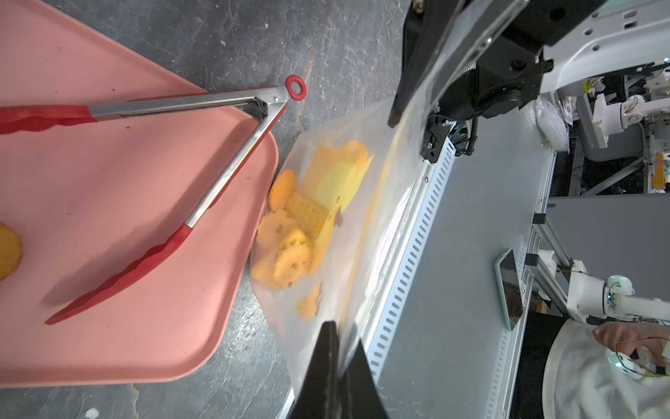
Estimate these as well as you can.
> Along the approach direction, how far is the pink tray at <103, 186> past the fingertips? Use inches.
about 3.9 inches
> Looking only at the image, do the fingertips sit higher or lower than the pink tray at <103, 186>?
lower
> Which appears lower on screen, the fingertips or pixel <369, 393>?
pixel <369, 393>
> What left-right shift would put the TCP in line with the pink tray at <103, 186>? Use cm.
left 17.5 centimeters
